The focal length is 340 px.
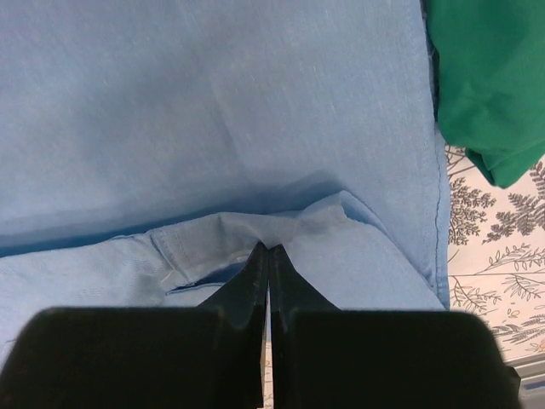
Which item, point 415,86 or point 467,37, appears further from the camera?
point 415,86

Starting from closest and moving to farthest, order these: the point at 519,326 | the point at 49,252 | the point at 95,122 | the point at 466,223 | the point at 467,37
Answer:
the point at 467,37, the point at 95,122, the point at 49,252, the point at 466,223, the point at 519,326

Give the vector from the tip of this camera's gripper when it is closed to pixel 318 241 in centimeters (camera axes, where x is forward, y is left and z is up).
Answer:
(0.9, -2.3, 0.3)

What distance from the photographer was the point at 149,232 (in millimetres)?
147

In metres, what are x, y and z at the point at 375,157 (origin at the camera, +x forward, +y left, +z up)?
(0.140, -0.043, 0.021)

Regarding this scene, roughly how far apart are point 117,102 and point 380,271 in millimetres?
143

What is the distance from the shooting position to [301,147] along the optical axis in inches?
5.27

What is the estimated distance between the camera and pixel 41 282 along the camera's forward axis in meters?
0.16

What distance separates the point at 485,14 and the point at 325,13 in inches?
1.78

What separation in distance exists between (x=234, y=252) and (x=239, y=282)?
56 mm

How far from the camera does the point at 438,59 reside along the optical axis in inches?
4.61

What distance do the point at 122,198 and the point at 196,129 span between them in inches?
1.74

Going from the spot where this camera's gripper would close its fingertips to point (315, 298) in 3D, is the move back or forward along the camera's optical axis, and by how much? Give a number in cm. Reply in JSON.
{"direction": "back", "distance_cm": 6.4}

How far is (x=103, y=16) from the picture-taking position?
100 millimetres

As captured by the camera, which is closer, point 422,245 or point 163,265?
point 163,265

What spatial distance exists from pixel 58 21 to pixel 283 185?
9.4 cm

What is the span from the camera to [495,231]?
181 millimetres

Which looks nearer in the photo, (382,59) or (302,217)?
(382,59)

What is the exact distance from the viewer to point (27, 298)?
0.16 m

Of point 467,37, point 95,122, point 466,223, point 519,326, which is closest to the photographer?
point 467,37

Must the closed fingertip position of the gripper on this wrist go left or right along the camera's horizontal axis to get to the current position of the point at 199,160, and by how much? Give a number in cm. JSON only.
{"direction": "left", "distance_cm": 2.8}

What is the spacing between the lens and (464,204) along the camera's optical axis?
16.7 cm

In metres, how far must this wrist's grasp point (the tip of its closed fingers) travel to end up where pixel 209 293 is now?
0.04

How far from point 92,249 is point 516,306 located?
0.27 m

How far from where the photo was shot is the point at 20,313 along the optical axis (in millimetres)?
168

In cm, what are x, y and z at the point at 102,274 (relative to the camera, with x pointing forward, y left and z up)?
(15.4, 7.9, -3.1)

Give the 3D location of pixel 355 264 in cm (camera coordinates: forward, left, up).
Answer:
(17.1, -4.2, -2.9)
